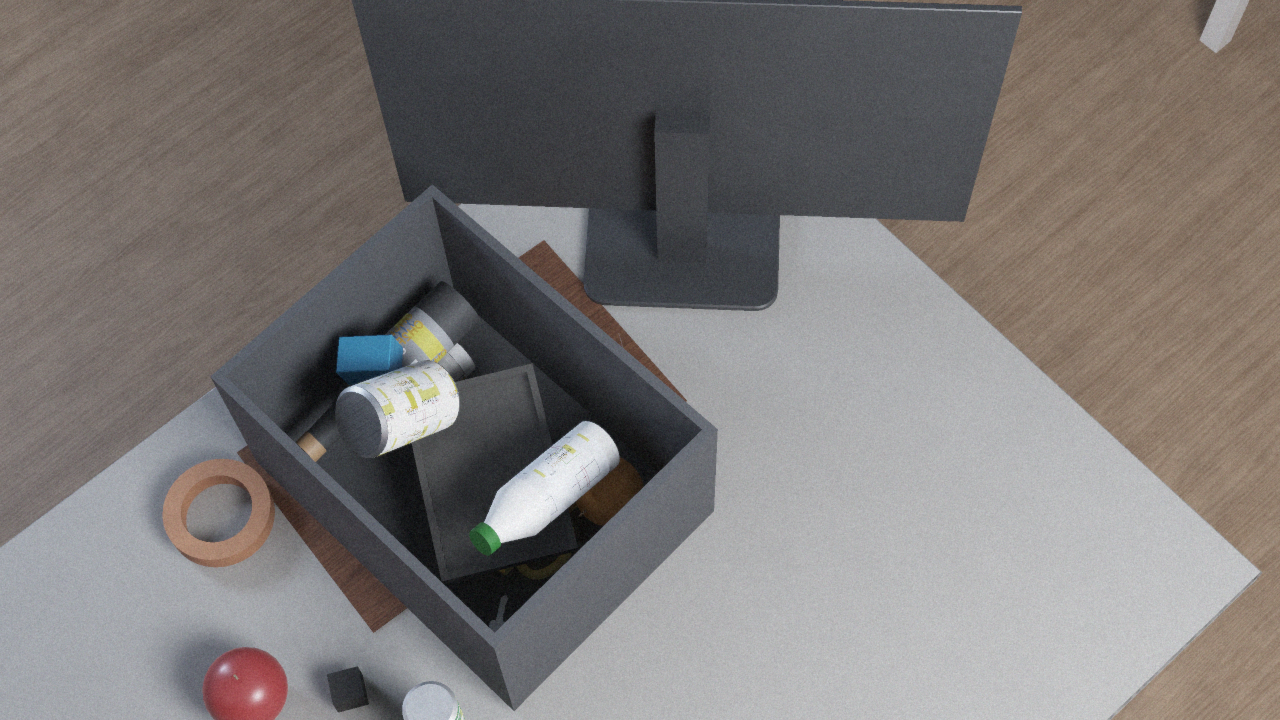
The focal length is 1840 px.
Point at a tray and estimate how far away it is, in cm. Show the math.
Pixel: (482, 465)
Edge pixels: (422, 489), (531, 462)
Span in pixels = sqrt((531 - 422)^2 + (489 - 462)^2) = 112 px
True span ≈ 11.6 cm
Distance from the camera = focal length * true span / span in pixels = 1840 * 11.6 / 112 = 190.6 cm
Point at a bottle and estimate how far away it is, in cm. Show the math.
Pixel: (547, 487)
Edge pixels: (475, 546), (609, 436)
Span in pixels = sqrt((609 - 475)^2 + (546 - 436)^2) = 173 px
True span ≈ 17.7 cm
Distance from the camera = focal length * true span / span in pixels = 1840 * 17.7 / 173 = 188.3 cm
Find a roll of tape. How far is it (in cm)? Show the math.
Pixel: (203, 481)
Edge pixels: (173, 543), (264, 482)
Span in pixels = sqrt((264 - 173)^2 + (543 - 482)^2) = 110 px
True span ≈ 11.4 cm
Distance from the camera = focal length * true span / span in pixels = 1840 * 11.4 / 110 = 190.7 cm
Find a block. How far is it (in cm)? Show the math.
Pixel: (367, 357)
Edge pixels: (337, 360), (401, 360)
Span in pixels = 401 - 337 = 64 px
True span ≈ 6.5 cm
Distance from the camera = focal length * true span / span in pixels = 1840 * 6.5 / 64 = 186.9 cm
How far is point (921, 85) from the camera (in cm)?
179.4
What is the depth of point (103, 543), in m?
1.969
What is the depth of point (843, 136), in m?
1.884
